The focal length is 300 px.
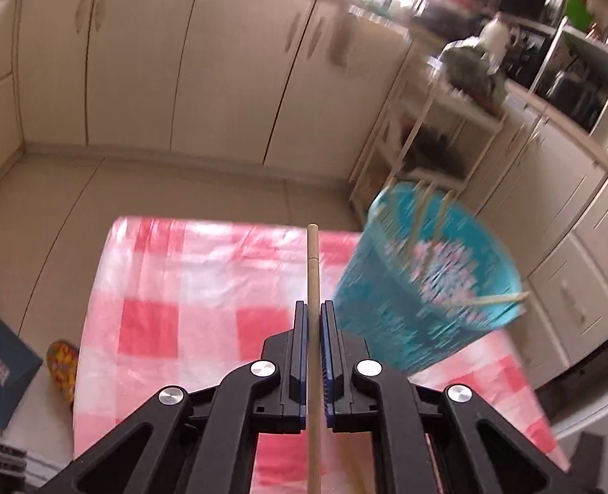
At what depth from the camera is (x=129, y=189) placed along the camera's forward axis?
915 mm

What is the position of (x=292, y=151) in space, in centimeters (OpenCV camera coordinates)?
(-4.5, -36.4, 108.6)

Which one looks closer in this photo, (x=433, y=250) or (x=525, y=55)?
(x=433, y=250)

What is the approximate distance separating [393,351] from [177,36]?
3.268 feet

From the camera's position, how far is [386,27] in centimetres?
64.6

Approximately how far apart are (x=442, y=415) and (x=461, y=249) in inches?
7.74

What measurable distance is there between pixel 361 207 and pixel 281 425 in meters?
1.109

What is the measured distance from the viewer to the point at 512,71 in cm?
86.5

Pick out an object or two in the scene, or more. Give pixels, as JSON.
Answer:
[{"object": "wooden chopstick", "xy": [313, 259]}, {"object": "blue cut-out basket", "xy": [426, 287]}]

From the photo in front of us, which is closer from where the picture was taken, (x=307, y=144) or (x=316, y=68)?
(x=316, y=68)

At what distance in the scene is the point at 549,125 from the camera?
0.642 m

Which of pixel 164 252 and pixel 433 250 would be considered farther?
pixel 164 252

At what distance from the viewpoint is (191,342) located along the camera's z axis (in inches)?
9.24

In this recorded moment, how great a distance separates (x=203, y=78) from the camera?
0.815 m

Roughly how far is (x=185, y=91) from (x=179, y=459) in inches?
40.86

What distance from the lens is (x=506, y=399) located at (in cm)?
27.4

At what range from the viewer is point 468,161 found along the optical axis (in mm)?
999

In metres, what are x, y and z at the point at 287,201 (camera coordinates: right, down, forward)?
(-0.066, -0.177, 1.141)
